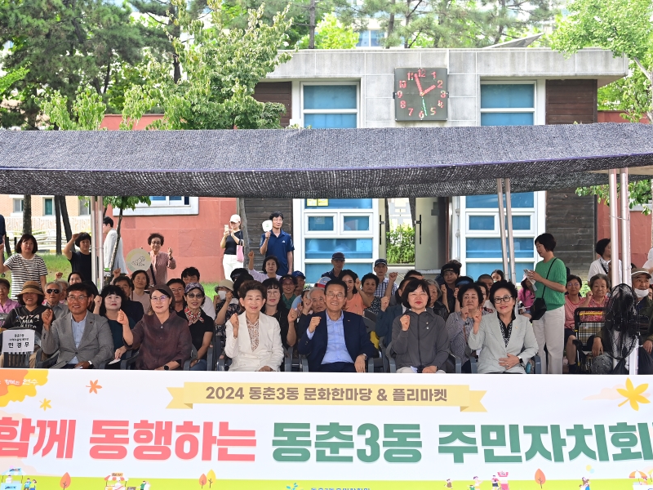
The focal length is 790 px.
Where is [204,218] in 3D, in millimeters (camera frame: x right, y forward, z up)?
(-2674, 17302, 581)

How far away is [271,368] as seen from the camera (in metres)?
5.73

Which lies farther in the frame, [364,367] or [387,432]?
[364,367]

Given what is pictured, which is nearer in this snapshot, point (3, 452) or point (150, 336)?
point (3, 452)

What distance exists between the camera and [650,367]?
621 cm

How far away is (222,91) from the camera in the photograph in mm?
13399

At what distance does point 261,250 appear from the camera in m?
10.1

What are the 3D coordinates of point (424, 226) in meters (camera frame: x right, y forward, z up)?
(2.19, 17.62, 0.41)

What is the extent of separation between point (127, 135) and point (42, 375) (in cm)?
158

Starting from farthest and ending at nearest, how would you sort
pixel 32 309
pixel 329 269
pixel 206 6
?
pixel 206 6 → pixel 329 269 → pixel 32 309

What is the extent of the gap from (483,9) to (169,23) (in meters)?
11.2

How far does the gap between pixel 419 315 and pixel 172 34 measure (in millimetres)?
20091

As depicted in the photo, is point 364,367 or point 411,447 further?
point 364,367

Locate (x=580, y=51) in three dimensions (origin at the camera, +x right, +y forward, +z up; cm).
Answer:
(503, 1565, 382)

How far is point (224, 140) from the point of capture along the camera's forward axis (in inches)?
191

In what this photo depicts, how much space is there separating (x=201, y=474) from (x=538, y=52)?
13.1 meters

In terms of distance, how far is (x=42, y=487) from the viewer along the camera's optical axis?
4653mm

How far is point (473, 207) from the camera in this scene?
52.3ft

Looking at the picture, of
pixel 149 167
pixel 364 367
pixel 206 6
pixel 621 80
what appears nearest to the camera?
pixel 149 167

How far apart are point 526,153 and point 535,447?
5.77ft

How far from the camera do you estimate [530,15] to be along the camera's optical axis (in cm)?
2853

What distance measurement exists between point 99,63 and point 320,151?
18.6m

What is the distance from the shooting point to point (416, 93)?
1554 centimetres
